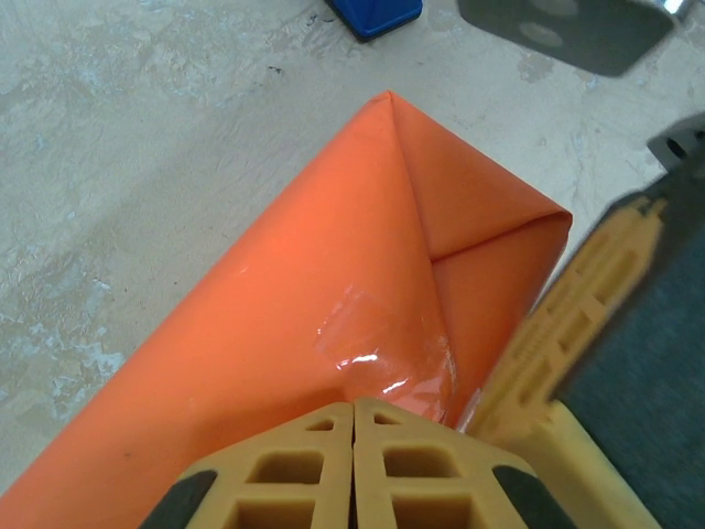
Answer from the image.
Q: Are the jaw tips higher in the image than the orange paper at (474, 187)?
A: no
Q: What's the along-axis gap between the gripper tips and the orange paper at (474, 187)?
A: 44 mm
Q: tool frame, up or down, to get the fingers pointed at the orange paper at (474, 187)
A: up
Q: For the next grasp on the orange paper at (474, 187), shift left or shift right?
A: right
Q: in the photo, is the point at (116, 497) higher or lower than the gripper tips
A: lower
